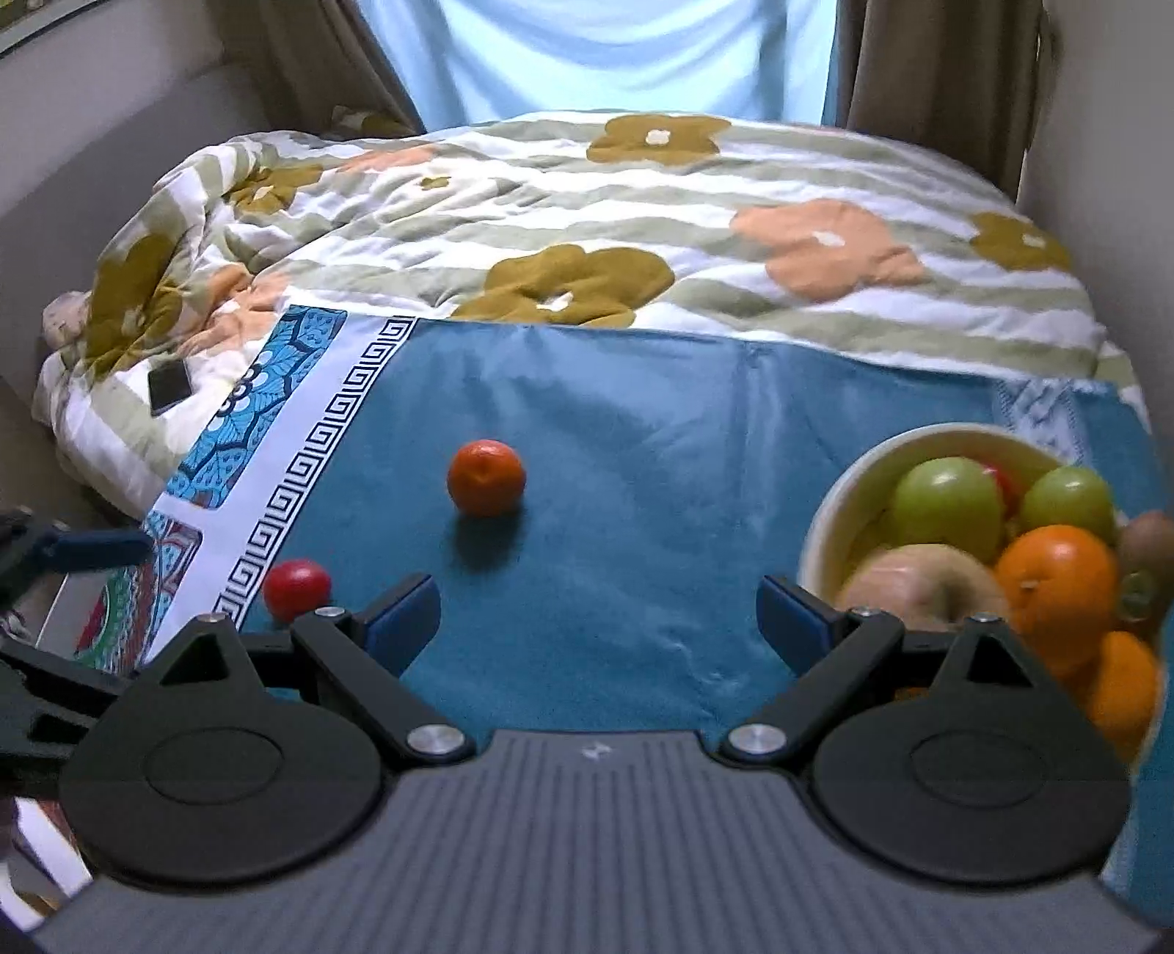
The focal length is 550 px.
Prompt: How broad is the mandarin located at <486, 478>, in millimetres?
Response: 37 millimetres

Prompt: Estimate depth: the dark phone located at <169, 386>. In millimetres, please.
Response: 677 millimetres

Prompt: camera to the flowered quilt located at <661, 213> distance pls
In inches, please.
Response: 30.4 inches

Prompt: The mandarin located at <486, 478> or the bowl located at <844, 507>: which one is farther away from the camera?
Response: The mandarin

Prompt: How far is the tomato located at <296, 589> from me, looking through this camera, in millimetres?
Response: 220 millimetres

